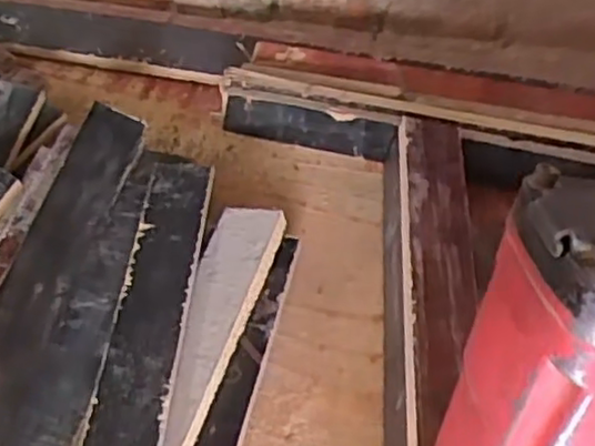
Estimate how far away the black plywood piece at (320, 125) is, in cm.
66.1
